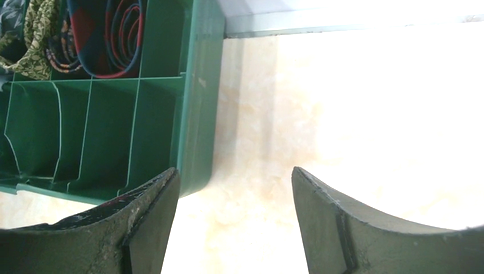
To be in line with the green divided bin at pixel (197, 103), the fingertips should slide 3.5 centimetres to the left.
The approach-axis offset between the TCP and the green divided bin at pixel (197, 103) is 8.2 centimetres.
